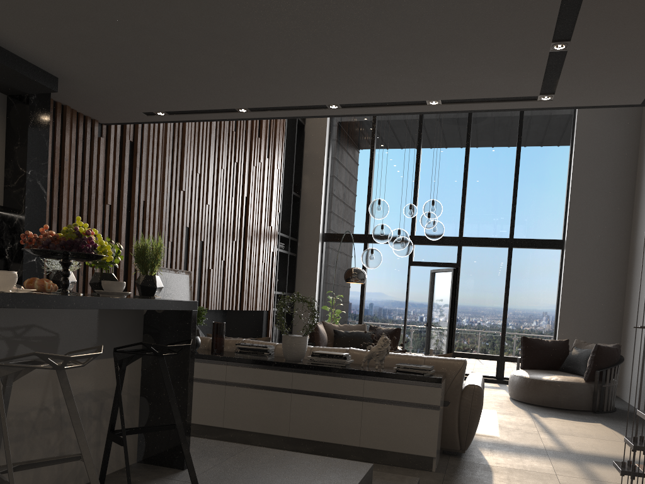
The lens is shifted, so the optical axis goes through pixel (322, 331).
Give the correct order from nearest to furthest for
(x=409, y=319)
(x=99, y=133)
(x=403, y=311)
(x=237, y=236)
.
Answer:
1. (x=99, y=133)
2. (x=237, y=236)
3. (x=403, y=311)
4. (x=409, y=319)

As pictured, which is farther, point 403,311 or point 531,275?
point 403,311

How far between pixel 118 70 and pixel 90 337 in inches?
82.6

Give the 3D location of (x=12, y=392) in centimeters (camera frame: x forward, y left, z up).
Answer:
(220, 124, -24)

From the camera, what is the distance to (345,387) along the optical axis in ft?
13.8

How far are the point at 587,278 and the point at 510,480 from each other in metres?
6.23

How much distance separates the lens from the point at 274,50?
3.24 m

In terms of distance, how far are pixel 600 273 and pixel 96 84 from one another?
8017 millimetres

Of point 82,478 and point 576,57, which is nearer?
point 82,478

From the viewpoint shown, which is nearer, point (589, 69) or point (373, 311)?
point (589, 69)

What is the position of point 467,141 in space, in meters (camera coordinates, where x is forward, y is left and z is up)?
(9.71, -2.54, 3.35)

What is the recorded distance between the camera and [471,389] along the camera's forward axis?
436 centimetres

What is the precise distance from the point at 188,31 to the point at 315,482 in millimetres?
2576

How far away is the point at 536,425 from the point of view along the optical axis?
6047 mm

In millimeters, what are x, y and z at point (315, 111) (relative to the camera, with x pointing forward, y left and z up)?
(4237, 51, 1690)

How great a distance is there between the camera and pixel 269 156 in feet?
27.8

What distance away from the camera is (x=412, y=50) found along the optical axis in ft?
10.3

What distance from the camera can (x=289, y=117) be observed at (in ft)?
14.5

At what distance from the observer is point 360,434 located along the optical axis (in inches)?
165

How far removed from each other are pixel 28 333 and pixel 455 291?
336 inches

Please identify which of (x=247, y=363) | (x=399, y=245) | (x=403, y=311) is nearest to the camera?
(x=247, y=363)

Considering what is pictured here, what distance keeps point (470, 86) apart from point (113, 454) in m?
3.10

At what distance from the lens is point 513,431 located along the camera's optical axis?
567 cm
